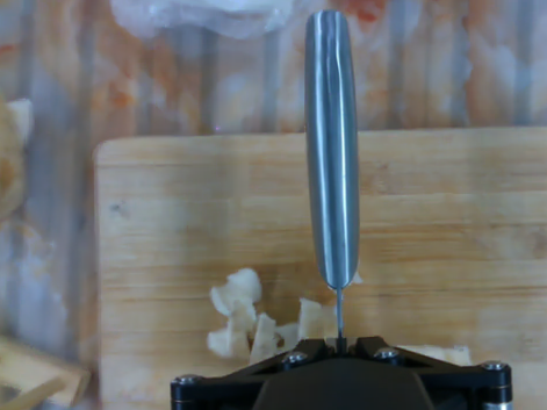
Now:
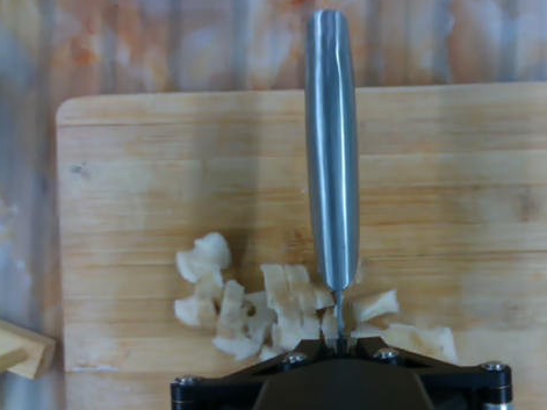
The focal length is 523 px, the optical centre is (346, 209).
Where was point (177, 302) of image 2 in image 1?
[210, 334]
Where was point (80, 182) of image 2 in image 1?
[119, 220]
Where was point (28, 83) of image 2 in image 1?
[67, 123]
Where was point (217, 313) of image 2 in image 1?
[250, 345]
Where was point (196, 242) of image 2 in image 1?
[230, 277]
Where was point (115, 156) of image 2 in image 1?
[152, 195]
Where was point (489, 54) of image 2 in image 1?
[504, 99]
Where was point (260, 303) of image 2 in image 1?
[289, 336]
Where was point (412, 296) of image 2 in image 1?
[433, 329]
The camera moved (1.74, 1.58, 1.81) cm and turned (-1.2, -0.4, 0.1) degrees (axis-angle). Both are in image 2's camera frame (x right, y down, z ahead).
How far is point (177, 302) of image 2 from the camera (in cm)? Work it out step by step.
In image 1: (210, 334)
Lens distortion: small
With the camera's turn undone = (210, 334) rotated by (1.2, 0.4, -0.1) degrees = (215, 322)
Parallax in x = 215 − 177 = 38 px
Pixels from centre = 215 − 346 = -131 px
Depth = (focal length × move right − pixels from centre × move ahead) ÷ parallax = (523 × 1.74 − (-131) × 1.81) ÷ 38 = (910.02 − (-237.11)) ÷ 38 = 1147.13 ÷ 38 = 30.2 cm
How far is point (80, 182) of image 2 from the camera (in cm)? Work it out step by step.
In image 1: (119, 220)
Lens distortion: small
With the camera's turn undone = (119, 220) rotated by (1.2, 0.4, -0.1) degrees = (123, 209)
Parallax in x = 123 − 80 = 43 px
Pixels from centre = 123 − 346 = -223 px
Depth = (focal length × move right − pixels from centre × move ahead) ÷ parallax = (523 × 1.74 − (-223) × 1.81) ÷ 43 = (910.02 − (-403.63)) ÷ 43 = 1313.65 ÷ 43 = 30.6 cm
